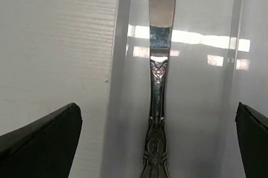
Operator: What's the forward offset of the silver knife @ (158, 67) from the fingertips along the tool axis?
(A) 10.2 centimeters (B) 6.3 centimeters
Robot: (B)
